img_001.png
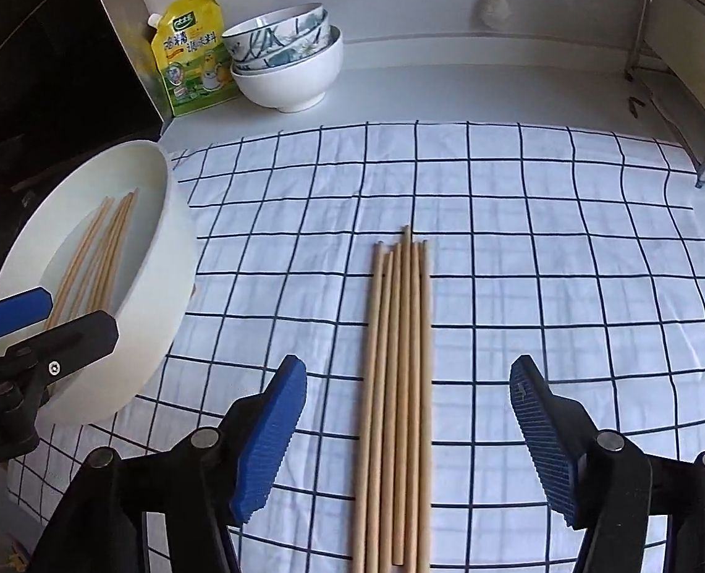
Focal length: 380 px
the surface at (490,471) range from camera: 19.2cm
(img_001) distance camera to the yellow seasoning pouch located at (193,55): 43.1cm
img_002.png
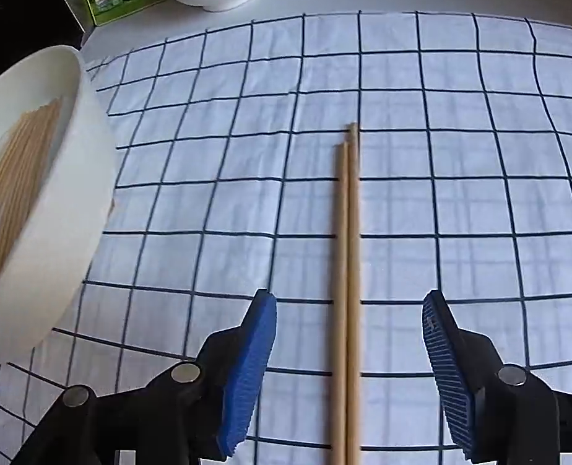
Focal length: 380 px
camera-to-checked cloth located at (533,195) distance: 19.4cm
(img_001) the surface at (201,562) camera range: 4.7cm
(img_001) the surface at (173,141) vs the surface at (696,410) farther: The surface at (173,141)
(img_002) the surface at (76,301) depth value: 24.1cm
